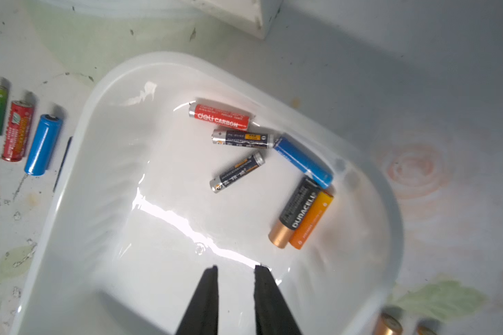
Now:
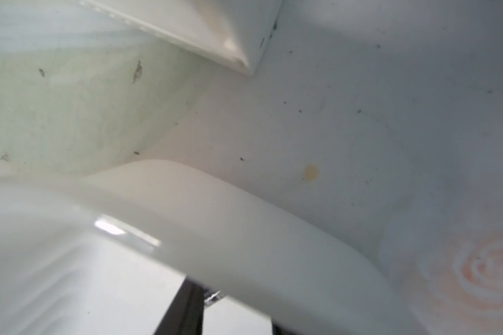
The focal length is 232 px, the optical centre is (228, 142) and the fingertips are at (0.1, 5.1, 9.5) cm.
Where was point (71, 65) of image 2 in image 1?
[151, 28]
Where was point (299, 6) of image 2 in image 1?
[293, 0]
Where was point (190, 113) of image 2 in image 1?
[223, 62]
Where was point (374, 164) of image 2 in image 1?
[333, 99]
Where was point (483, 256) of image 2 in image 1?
[400, 162]
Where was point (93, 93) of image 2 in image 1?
[163, 46]
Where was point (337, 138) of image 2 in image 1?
[312, 81]
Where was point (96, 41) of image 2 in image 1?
[169, 14]
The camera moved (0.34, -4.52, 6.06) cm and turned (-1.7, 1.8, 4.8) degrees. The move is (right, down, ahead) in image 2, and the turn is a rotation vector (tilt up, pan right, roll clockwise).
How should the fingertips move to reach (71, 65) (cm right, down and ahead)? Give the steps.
Same point in image 1: (151, 28)
Lens distortion: small
With the camera's turn undone = (151, 28) rotated by (1.7, -1.8, -4.8) degrees = (132, 25)
Parallax in x = 132 - 71 = 61 px
Pixels from centre = 132 - 228 = -96 px
Depth = (focal length · move right - pixels from centre · move ahead) / parallax = (232 · 0.34 - (-96) · 6.06) / 61 = (78.88 - (-581.76)) / 61 = 660.64 / 61 = 10.8 cm
Right of the camera ≈ -7.4 cm
Down from the camera ≈ -3.4 cm
Offset = (right, down, depth) - fingertips = (-7.4, -3.4, 10.8) - (0.1, 5.1, 9.5) = (-7.5, -8.5, 1.3) cm
If I closed now, would that point be between the fingertips? no
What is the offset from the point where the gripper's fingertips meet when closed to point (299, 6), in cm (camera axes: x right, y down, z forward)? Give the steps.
Same point in image 1: (293, 0)
Lens distortion: small
With the camera's turn undone = (293, 0) rotated by (1.7, -1.8, -4.8) degrees = (274, -13)
Parallax in x = 274 - 299 = -25 px
Pixels from centre = 274 - 228 = 46 px
Depth = (focal length · move right - pixels from centre · move ahead) / parallax = (232 · 0.34 - 46 · 6.06) / (-25) = (78.88 - 278.76) / (-25) = -199.88 / (-25) = 8.0 cm
Right of the camera ≈ 2.5 cm
Down from the camera ≈ -4.4 cm
Offset = (right, down, depth) - fingertips = (2.5, -4.4, 8.0) - (0.1, 5.1, 9.5) = (2.4, -9.5, -1.5) cm
If I closed now, would that point be between the fingertips? no
